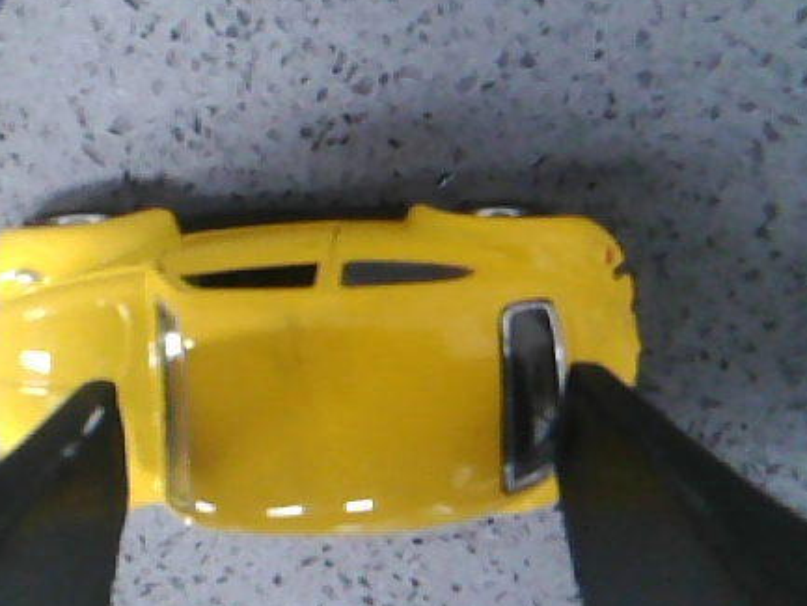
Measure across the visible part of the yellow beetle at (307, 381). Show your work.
Physical size ~ 4.4 cm
Edges: (305, 222), (310, 532)
Size in the image = sqrt((310 - 305)**2 + (532 - 222)**2) = 310 px
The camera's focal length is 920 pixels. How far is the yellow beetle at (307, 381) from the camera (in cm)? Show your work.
Distance from the camera = focal length * physical size / size in the image = 920 * 4.4 / 310 = 13.1 cm
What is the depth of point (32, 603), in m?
0.082
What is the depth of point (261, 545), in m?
0.166
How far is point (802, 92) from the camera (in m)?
0.151
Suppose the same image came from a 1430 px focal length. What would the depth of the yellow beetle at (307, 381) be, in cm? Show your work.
Distance from the camera = focal length * physical size / size in the image = 1430 * 4.4 / 310 = 20.3 cm
